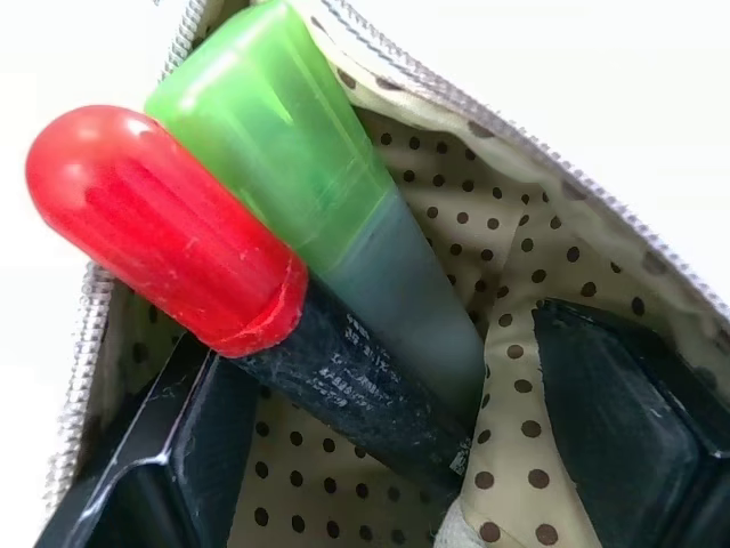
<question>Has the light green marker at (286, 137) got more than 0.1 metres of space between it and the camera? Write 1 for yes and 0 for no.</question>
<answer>0</answer>
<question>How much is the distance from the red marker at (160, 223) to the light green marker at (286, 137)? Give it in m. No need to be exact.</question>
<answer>0.02</answer>
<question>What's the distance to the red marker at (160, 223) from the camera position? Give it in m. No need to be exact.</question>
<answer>0.05</answer>
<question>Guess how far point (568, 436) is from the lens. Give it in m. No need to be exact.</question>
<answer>0.08</answer>
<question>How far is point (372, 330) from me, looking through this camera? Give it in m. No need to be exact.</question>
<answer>0.08</answer>
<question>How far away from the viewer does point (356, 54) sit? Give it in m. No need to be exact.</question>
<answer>0.07</answer>
